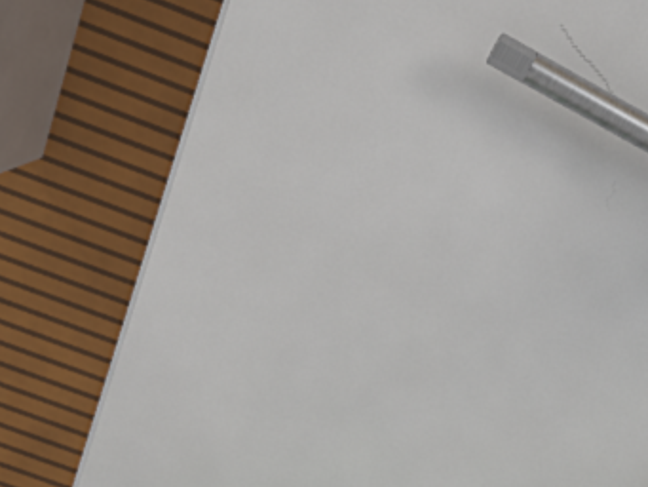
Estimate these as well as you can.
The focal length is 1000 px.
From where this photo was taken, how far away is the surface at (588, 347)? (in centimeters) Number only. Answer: 27.3
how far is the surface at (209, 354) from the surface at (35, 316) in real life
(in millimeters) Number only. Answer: 855
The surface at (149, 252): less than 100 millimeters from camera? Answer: no
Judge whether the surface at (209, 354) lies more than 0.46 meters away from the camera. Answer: no
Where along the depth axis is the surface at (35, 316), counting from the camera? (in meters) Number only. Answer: 1.096
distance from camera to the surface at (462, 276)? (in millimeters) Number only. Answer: 273
